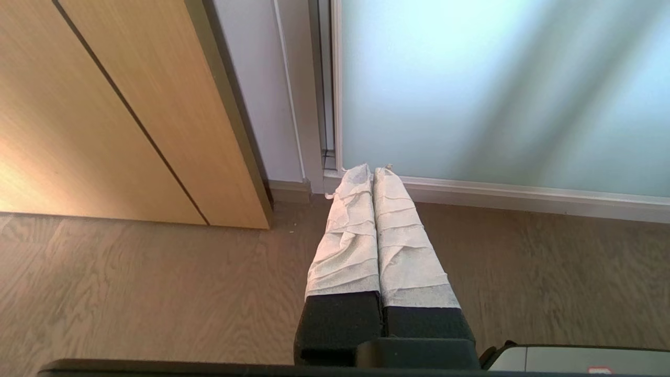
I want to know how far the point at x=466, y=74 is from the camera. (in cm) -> 58.8 centimeters
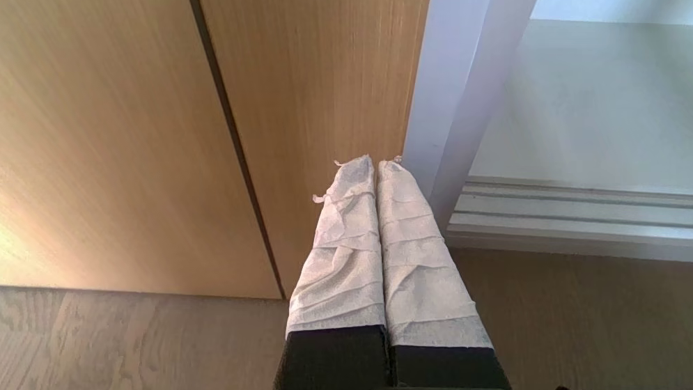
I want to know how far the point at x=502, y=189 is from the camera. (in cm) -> 84.7 centimeters
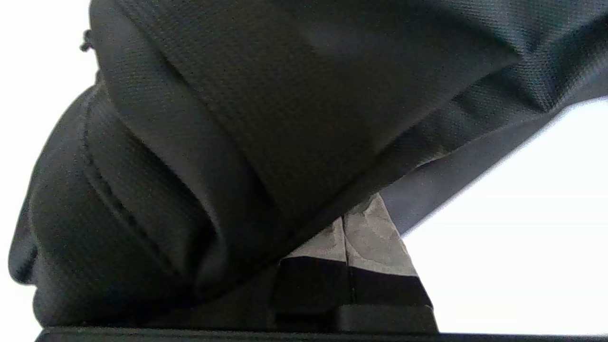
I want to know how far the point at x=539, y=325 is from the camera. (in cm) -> 30.2 centimeters
